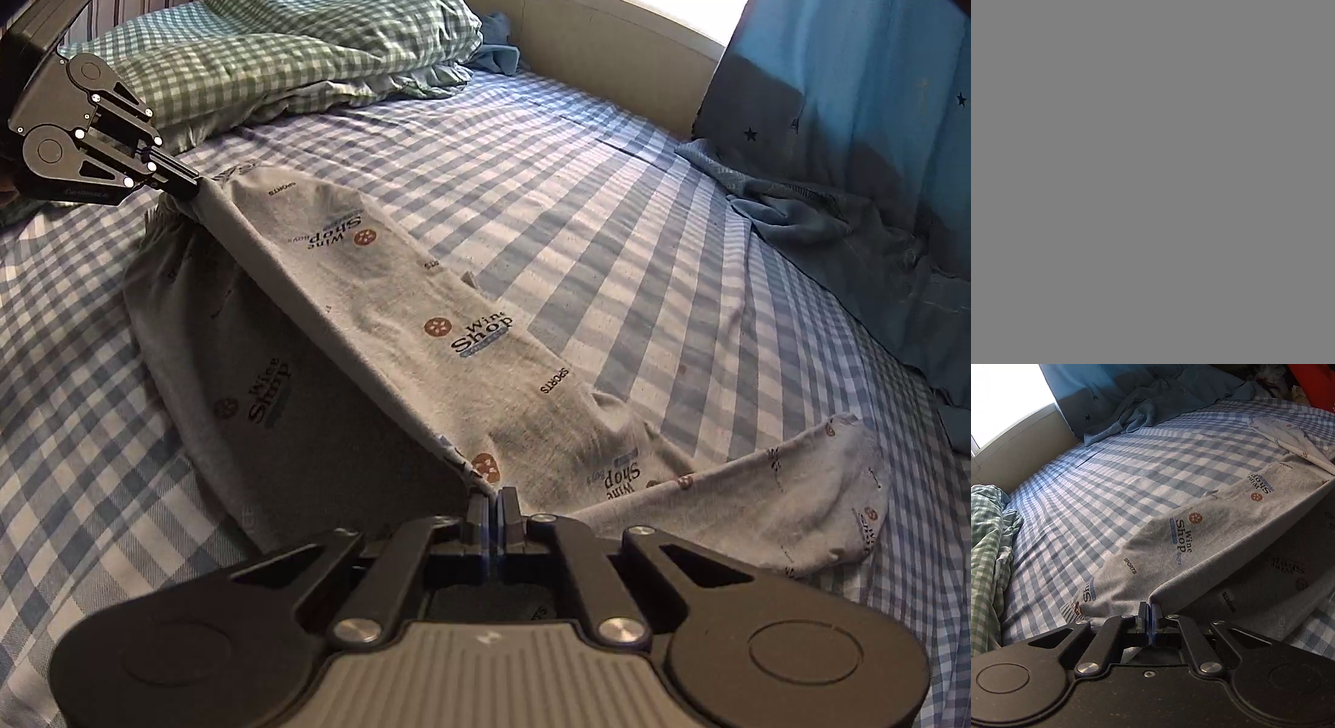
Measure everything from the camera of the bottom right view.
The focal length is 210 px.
Identify the one closer to the camera: the pants at (1175, 538) or the bed at (1119, 456). Reply in plain English. Answer: The pants, I think.
depth of the surface at (1080, 548)
Reply in plain English. Answer: Roughly 14.3in from the viewpoint.
Does the surface at (1140, 543) appear deeper in the image than the surface at (991, 513)? Answer: no
What depth does the camera see the surface at (1146, 408) at? Reply in plain English. Answer: That's 32.2in.
What's the camera depth reading for the surface at (1025, 600)? Reply in plain English. Answer: It's about 12.5in away.
Find the distance between the surface at (1174, 585) and the camera. Reply in plain English. Answer: About 5.9in.
